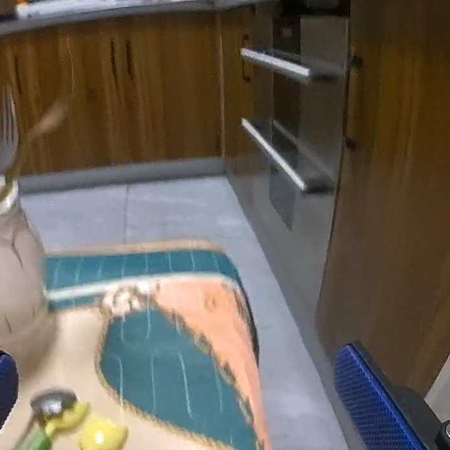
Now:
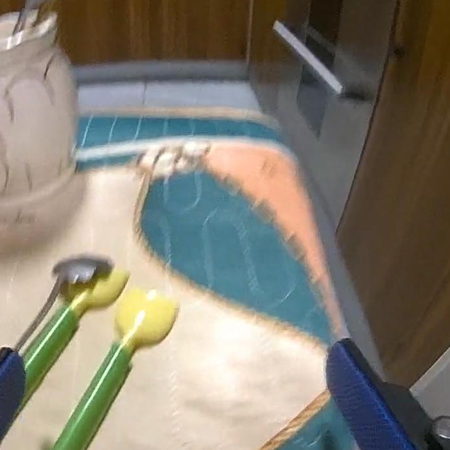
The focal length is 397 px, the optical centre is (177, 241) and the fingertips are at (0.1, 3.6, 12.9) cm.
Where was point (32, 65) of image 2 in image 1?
[2, 234]
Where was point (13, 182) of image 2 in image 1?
out of view
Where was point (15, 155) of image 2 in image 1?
out of view
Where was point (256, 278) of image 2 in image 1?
[192, 403]
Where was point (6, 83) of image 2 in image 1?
out of view
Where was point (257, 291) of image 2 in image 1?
[192, 414]
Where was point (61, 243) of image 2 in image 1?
[38, 378]
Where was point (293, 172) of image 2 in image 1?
[230, 303]
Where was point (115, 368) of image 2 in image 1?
out of view
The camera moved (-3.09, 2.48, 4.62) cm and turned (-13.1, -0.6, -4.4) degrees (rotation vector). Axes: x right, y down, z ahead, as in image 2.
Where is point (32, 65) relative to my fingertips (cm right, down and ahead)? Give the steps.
Same point in image 1: (2, 234)
Lens distortion: too large to triangulate
Estimated depth ≈ 17.3 cm
Right of the camera ≈ -7.2 cm
Down from the camera ≈ -8.7 cm
Offset = (right, down, depth) - fingertips = (-7.2, -8.7, 17.3) - (0.1, 3.6, 12.9) = (-7.3, -12.3, 4.4) cm
Between the fingers? no
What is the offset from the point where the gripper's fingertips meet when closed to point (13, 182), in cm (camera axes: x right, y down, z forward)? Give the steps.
Same point in image 1: out of view, so can't triangulate
Estimated depth ≈ 20.1 cm
Right of the camera ≈ -8.9 cm
Down from the camera ≈ -3.2 cm
Offset = (right, down, depth) - fingertips = (-8.9, -3.2, 20.1) - (0.1, 3.6, 12.9) = (-9.0, -6.8, 7.2) cm
Between the fingers? no
